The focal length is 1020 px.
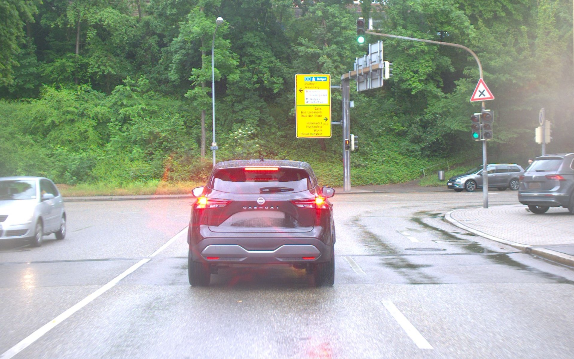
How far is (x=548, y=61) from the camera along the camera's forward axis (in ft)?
196

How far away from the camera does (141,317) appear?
34.5 feet

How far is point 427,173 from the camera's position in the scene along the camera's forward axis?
209ft

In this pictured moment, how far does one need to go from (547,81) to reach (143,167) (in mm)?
25046

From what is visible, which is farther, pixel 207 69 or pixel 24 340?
pixel 207 69

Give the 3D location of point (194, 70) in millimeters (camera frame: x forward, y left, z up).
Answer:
(69546, 6148, 7100)

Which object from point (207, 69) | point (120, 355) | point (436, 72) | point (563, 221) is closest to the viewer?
point (120, 355)

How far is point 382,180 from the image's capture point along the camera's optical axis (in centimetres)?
6163

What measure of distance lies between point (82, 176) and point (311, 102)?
45.0 feet

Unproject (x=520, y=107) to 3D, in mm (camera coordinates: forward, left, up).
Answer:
(60720, -13972, 3997)

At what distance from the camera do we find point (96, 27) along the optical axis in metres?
70.5

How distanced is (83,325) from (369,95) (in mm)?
52512

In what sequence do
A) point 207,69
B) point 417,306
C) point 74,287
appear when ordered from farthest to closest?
point 207,69 > point 74,287 > point 417,306

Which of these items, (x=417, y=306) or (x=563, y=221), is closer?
(x=417, y=306)

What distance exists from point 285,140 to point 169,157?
7.55 metres

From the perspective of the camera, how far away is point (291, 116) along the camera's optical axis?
6549 cm

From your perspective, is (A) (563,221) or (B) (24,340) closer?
(B) (24,340)

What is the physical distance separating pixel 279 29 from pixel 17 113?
17588 millimetres

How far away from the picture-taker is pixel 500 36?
63.1 meters

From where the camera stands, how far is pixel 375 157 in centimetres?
6343

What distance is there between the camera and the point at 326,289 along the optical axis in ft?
39.0

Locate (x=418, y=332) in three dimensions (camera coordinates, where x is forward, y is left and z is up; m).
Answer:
(9.48, -1.24, -1.44)

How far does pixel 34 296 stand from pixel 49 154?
47.9m
